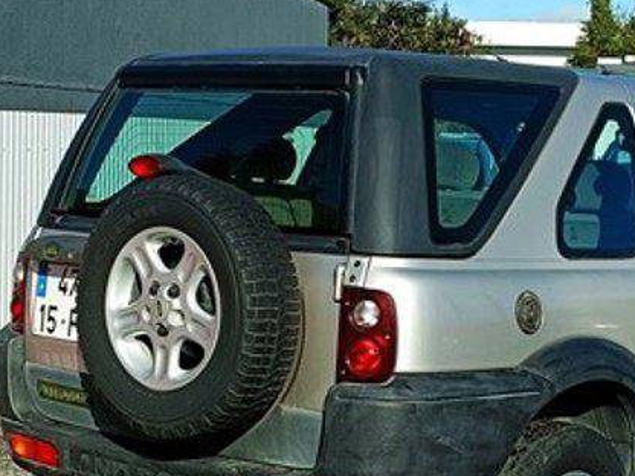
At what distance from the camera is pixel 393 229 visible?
431cm

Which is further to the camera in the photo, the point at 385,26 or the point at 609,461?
the point at 385,26

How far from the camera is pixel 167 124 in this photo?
5.15 meters

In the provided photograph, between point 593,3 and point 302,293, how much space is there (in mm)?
49141

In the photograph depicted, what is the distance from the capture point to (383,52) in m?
4.66

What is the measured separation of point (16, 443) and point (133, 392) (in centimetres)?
84

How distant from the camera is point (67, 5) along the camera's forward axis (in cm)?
1801

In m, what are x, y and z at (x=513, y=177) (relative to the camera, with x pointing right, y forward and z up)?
(0.58, 4.64, 0.18)

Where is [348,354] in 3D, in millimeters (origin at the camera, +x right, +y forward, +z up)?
(85, 4261, -315)

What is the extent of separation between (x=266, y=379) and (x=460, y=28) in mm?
37494

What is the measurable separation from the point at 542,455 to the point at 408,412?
1.76 ft

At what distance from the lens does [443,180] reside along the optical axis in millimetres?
4480

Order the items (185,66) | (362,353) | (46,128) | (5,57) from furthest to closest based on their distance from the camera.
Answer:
(5,57) → (46,128) → (185,66) → (362,353)

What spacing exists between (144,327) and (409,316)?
2.59 feet

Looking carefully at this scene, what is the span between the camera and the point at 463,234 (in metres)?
4.44

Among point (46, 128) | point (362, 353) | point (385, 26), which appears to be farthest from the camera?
point (385, 26)

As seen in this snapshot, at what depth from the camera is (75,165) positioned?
17.3ft

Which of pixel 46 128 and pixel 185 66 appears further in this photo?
pixel 46 128

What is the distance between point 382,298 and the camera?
4.23m

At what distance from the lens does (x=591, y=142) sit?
491 centimetres

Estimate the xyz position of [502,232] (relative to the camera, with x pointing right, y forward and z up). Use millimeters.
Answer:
(534, 4516, 15)

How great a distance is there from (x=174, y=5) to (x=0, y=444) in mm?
15051
